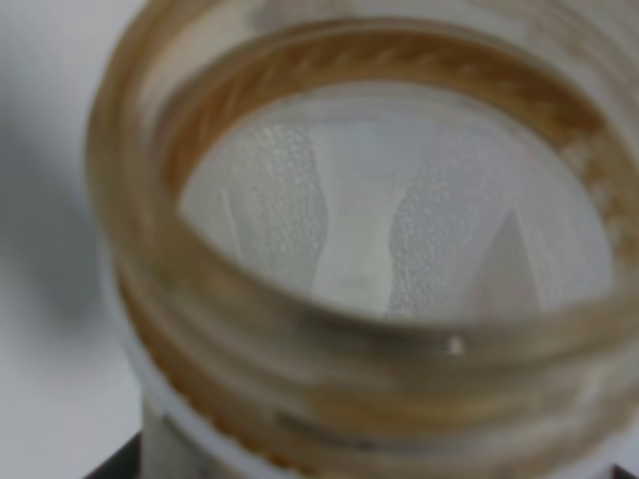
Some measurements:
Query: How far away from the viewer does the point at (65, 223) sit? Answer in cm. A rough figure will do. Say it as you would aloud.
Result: twenty-three centimetres
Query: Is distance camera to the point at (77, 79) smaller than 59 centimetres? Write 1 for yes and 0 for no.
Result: 1
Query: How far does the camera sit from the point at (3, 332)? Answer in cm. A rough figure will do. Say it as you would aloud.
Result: twenty-one centimetres
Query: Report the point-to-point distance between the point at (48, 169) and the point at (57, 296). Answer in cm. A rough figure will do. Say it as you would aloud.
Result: five centimetres
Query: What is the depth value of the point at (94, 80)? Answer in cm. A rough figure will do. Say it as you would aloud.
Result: twenty-five centimetres
